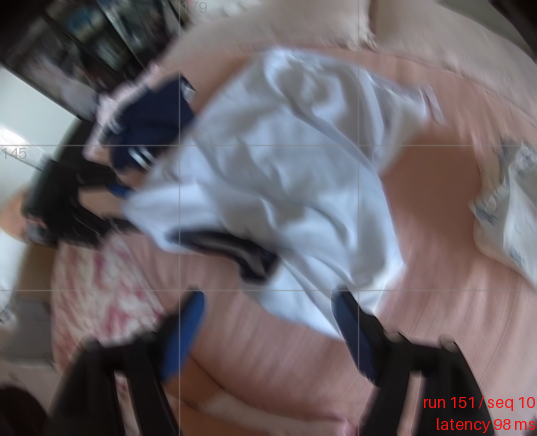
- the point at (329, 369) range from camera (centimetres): 19.9
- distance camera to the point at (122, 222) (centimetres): 24.2
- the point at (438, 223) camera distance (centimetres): 19.9
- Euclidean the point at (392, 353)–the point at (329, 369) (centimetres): 19.4
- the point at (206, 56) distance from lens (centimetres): 46.2
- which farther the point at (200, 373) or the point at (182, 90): point at (182, 90)
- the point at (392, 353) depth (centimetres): 5.7
